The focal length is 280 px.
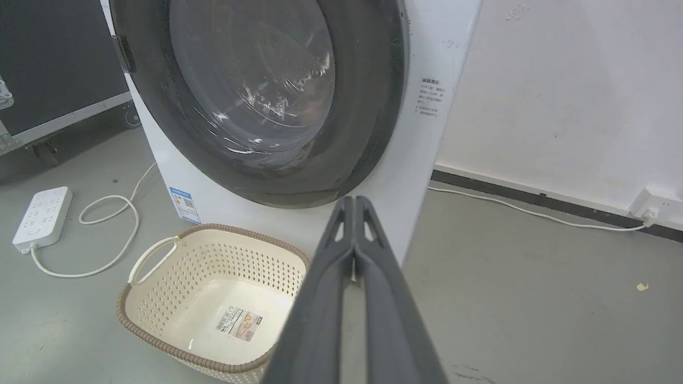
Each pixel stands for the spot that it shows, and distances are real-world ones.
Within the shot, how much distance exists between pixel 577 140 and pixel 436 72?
721 millimetres

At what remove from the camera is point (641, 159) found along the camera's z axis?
2.438ft

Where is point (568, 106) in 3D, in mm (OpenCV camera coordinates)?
(627, -237, 735)

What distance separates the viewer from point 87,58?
957mm

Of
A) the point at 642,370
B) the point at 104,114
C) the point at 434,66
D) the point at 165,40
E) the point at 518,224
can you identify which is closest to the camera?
the point at 434,66

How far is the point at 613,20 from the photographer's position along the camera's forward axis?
0.605 m

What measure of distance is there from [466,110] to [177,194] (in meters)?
0.849

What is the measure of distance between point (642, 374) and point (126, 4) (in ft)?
3.849

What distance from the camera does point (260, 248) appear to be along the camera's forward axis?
1.945ft

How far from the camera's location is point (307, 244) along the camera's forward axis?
2.036ft

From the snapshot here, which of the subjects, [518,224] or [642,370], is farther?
[518,224]

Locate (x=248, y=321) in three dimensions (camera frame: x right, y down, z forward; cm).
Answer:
(-19.4, 27.2, 58.3)

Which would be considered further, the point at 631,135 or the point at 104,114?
the point at 104,114

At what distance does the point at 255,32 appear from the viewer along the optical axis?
0.429 meters

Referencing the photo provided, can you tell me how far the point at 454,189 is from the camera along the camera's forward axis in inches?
38.52

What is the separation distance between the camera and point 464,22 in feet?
0.966

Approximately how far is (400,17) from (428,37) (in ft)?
0.160

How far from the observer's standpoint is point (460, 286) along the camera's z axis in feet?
2.240

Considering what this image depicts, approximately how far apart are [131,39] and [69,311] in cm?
58.4

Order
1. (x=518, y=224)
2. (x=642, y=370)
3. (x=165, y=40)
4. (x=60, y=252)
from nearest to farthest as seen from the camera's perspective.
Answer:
(x=165, y=40) < (x=642, y=370) < (x=60, y=252) < (x=518, y=224)

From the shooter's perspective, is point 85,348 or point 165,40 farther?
point 85,348

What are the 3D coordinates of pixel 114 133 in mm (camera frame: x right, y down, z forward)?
(-1005, -261, 1214)

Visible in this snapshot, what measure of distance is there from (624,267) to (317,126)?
945mm
